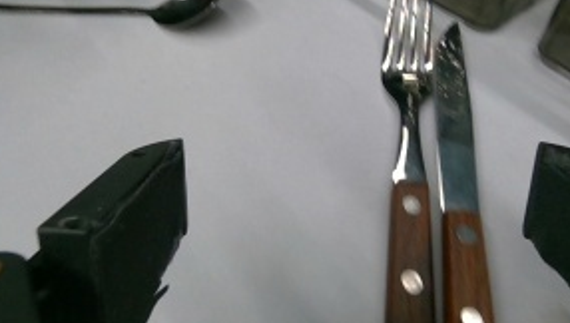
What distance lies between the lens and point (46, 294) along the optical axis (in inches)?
2.52

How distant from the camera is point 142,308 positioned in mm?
77

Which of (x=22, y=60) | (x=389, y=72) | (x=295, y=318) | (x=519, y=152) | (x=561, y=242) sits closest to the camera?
(x=561, y=242)

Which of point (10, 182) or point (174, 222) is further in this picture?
point (10, 182)

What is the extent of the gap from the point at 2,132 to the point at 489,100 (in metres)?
0.214

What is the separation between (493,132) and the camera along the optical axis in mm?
171

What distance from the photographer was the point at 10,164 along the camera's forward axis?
18.7 centimetres

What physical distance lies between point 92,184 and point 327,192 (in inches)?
3.94

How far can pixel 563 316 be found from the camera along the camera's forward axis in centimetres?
12.9

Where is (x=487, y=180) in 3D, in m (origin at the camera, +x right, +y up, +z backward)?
(0.076, -0.007, -0.158)

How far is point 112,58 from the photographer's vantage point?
22.1 cm

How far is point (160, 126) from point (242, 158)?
4.2 centimetres

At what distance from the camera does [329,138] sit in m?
0.177

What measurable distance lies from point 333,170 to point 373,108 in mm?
36

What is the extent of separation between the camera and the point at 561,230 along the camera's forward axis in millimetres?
83

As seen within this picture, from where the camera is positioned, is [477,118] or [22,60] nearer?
[477,118]

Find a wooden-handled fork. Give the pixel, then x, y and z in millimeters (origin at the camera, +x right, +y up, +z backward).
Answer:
(407,220), at (41, -19, -144)

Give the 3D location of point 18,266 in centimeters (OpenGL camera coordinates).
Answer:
(-3.7, -1.4, -6.3)
